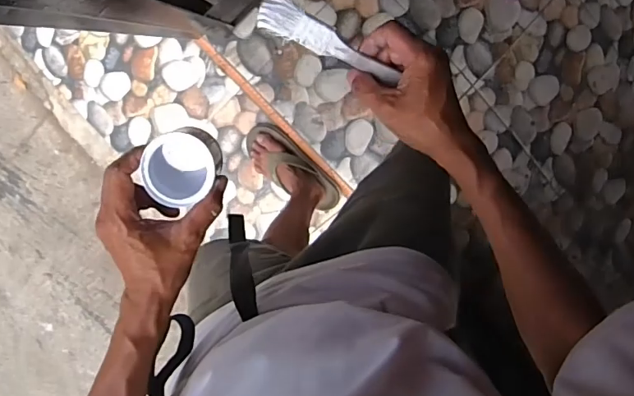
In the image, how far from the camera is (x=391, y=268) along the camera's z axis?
520mm

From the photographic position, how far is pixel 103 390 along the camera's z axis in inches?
14.64

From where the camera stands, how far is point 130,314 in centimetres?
38.6

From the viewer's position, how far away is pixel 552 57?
1184 millimetres

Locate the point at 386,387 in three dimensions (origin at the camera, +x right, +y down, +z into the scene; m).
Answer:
(0.051, 0.134, 0.336)

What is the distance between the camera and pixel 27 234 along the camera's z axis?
4.614ft

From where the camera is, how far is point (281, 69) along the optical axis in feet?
3.905

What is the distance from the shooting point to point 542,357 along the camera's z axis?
40.2 centimetres

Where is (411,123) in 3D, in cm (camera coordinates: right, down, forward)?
(7.3, -5.6, 38.2)

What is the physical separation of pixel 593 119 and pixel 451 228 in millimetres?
916

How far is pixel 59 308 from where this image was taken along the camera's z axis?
1.482m

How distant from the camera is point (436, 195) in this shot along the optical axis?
588mm

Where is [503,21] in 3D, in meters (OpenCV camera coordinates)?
(0.487, -0.424, 1.167)
